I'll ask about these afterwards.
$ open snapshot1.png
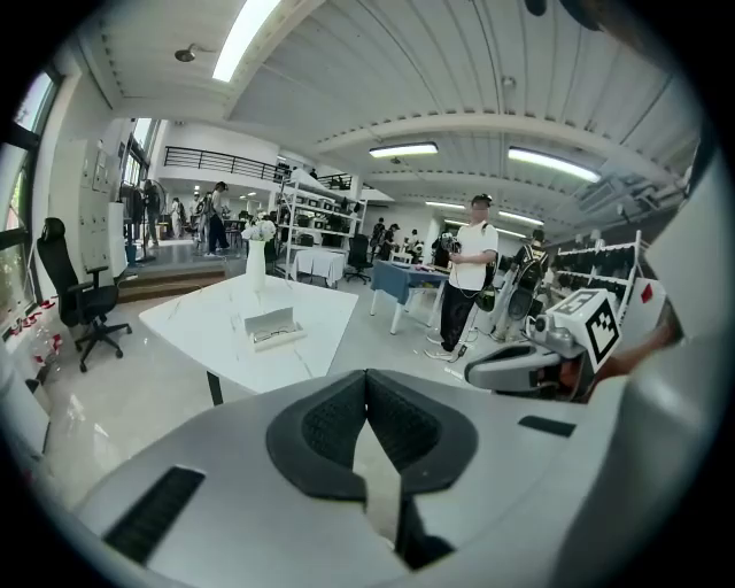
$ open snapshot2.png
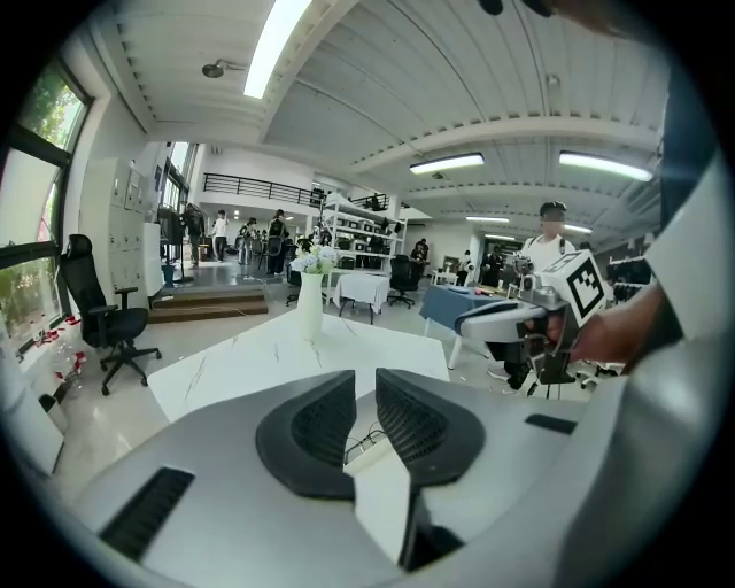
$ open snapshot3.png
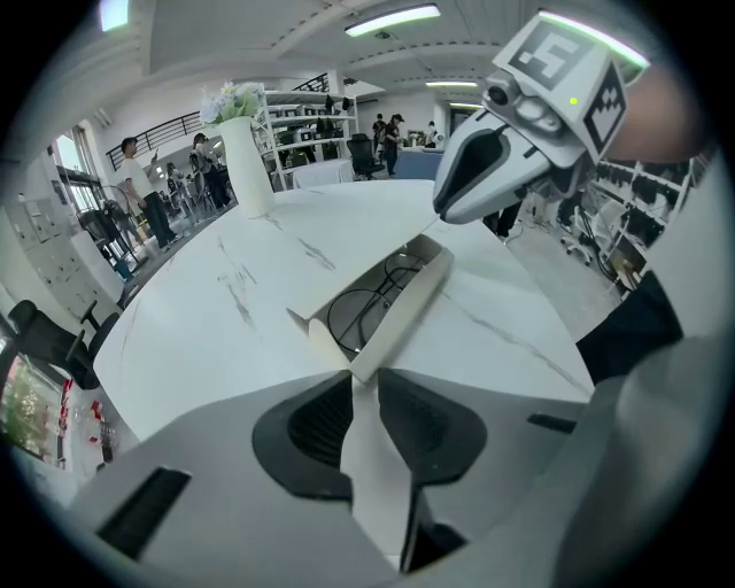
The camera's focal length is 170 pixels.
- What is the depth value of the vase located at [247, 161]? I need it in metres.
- 0.3 m
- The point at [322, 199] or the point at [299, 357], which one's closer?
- the point at [299, 357]
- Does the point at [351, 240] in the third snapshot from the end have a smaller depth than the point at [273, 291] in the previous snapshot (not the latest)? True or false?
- false
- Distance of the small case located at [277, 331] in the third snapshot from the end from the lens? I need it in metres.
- 0.5 m
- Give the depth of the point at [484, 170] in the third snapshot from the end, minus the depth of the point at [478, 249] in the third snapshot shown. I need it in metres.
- 2.5 m
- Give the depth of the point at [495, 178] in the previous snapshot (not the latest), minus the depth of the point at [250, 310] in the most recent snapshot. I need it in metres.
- 2.5 m
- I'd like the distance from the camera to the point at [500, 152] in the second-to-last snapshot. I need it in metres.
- 1.8 m
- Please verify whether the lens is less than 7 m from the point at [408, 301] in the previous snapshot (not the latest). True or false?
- true
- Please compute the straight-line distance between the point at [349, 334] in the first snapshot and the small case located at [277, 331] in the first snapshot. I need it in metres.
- 1.5 m
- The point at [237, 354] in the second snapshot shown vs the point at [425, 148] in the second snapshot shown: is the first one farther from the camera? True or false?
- false
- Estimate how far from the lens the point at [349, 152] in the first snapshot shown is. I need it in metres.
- 3.3 m
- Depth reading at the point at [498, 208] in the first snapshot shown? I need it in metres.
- 4.1 m
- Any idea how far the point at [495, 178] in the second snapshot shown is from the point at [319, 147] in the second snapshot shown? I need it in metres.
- 3.5 m
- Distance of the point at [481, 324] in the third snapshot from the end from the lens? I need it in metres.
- 2.8 m
